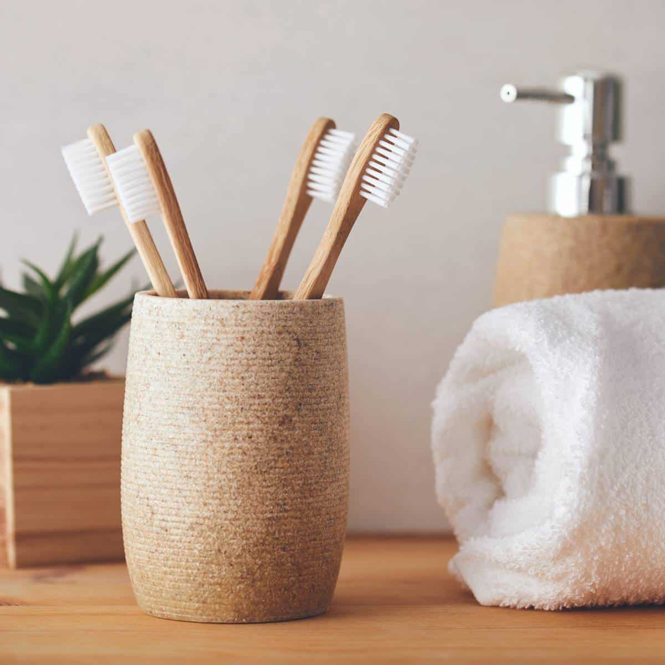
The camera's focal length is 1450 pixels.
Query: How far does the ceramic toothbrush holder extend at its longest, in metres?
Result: Around 0.110m
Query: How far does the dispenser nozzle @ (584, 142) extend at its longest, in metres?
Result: Around 0.058m
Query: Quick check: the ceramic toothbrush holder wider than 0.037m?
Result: Yes
